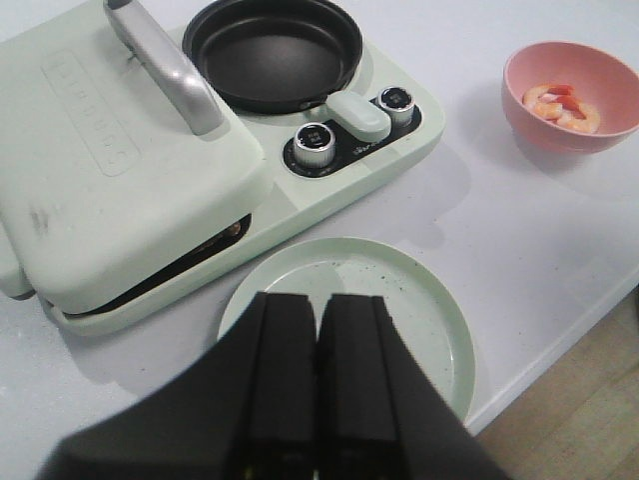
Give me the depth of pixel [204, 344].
369 mm
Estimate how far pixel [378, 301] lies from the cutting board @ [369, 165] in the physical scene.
I'd need a view that shows the cutting board, and this one doesn't.
